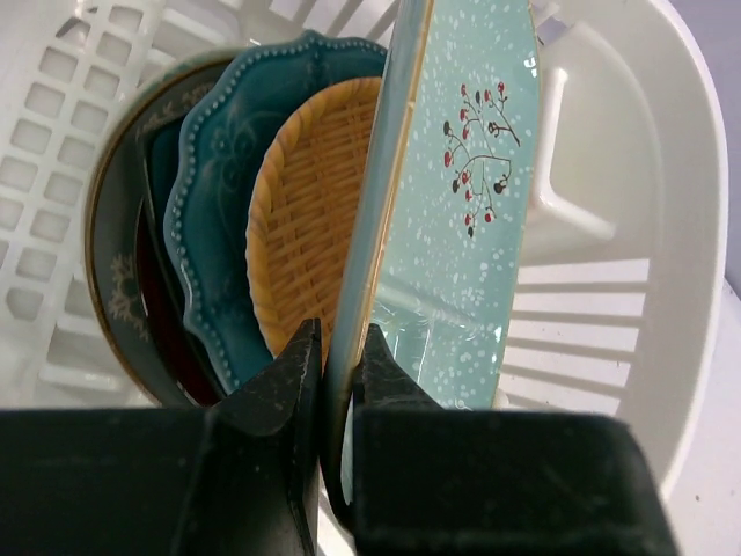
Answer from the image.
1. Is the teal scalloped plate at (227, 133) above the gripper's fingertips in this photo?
yes
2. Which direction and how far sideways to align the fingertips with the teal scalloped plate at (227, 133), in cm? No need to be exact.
left 5
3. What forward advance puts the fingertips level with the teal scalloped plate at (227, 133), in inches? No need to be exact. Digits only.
3
